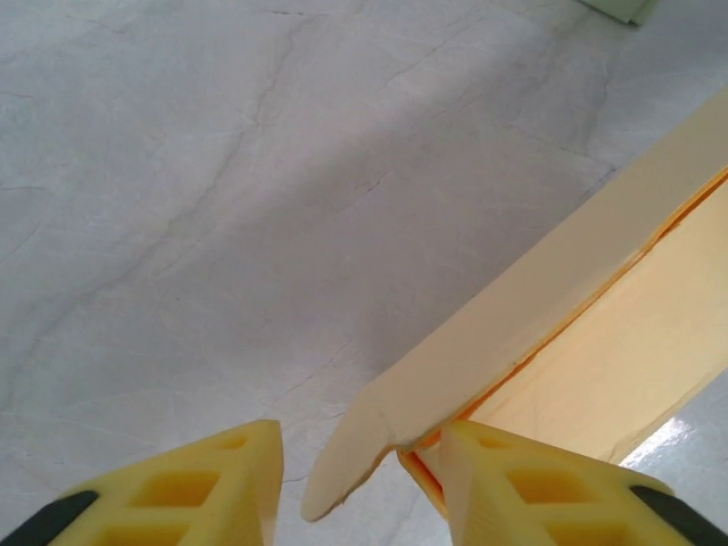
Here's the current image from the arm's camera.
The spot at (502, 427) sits 114 millimeters from the camera.
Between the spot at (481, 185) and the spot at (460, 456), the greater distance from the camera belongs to the spot at (481, 185).
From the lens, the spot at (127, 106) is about 244 millimeters away.
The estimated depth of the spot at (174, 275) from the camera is 229 millimeters.
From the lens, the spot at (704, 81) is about 238 millimeters away.
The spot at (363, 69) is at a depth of 244 millimeters.
